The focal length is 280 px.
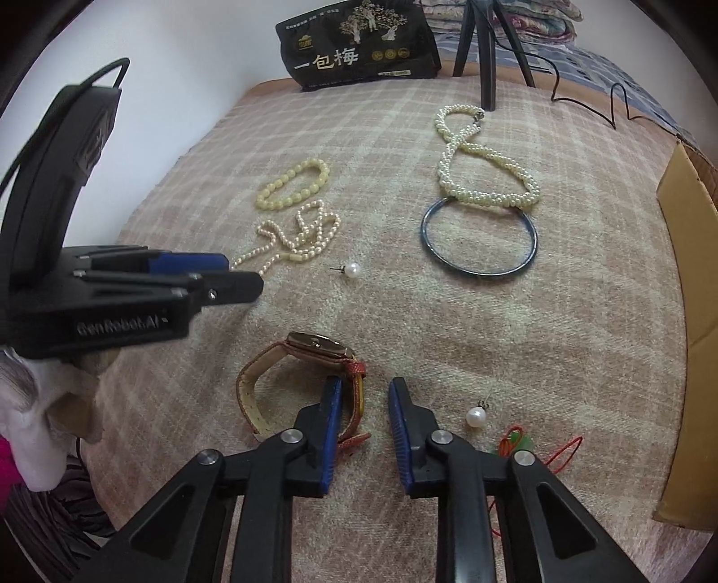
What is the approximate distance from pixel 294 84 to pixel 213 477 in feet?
1.949

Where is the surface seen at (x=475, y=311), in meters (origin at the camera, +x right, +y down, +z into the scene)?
(0.055, 0.000, 0.125)

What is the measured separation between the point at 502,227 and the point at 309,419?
143mm

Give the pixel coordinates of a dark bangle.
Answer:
[472,273]

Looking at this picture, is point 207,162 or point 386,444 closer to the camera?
point 386,444

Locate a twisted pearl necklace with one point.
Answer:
(485,189)

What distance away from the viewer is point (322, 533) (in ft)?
0.321

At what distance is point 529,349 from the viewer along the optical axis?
0.110m

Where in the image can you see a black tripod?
(489,67)

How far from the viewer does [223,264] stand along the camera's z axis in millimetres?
178

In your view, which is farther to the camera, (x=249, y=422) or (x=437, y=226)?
(x=437, y=226)

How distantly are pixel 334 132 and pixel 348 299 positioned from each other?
20.0cm

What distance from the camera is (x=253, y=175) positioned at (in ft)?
0.787

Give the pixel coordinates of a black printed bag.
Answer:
(359, 50)

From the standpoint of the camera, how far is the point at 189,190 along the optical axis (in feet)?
0.901

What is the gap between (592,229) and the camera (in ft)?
0.405

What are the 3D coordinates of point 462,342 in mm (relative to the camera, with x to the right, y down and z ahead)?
(47, 15, 121)

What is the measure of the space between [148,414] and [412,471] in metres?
0.201

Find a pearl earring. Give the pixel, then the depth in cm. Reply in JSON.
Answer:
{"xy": [352, 270], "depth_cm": 15.3}

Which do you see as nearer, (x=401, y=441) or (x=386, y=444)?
(x=401, y=441)

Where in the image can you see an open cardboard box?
[691,269]

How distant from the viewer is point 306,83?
336 millimetres

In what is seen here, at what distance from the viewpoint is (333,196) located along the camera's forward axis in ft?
0.621
